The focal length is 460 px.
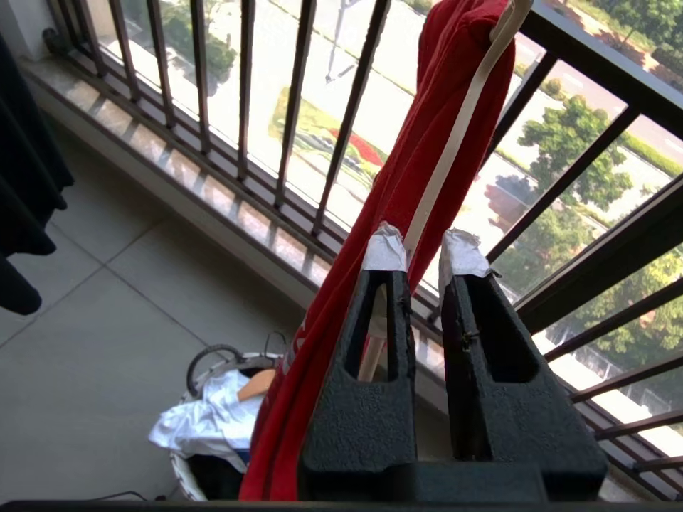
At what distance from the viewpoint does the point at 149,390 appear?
1349 mm

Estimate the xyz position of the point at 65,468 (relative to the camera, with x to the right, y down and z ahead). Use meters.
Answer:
(-0.708, 0.551, 1.240)

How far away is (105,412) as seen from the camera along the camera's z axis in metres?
1.313

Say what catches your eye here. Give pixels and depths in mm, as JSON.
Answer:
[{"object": "laundry basket", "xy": [183, 470], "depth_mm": 957}]

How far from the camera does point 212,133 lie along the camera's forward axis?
4.421 feet

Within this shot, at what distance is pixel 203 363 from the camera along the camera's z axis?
140.0 cm

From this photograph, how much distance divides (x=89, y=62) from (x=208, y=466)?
48.65 inches

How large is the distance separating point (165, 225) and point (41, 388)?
22.91 inches

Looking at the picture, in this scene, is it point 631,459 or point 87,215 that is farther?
point 87,215

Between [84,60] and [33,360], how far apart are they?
2.953ft

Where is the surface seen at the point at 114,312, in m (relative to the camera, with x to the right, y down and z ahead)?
(-0.679, 0.170, 1.439)

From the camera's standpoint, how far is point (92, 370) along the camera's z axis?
135.9 cm

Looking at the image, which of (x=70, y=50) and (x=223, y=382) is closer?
(x=223, y=382)

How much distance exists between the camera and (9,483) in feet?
3.984

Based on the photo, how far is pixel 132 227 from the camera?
1.568m

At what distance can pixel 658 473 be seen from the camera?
108.2 centimetres

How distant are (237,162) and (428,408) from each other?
2.950ft
